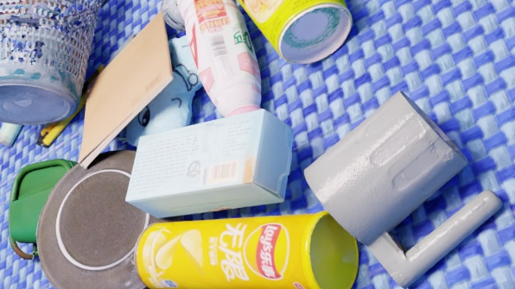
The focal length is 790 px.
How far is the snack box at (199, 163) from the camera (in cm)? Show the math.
Edge pixels: (130, 176), (292, 154)
True size ≈ 15.9 cm
Size in pixels = √((292 − 130)² + (176 − 154)²) = 163 px
Depth = focal length × true size / size in pixels = 790 × 15.9 / 163 = 77.1 cm
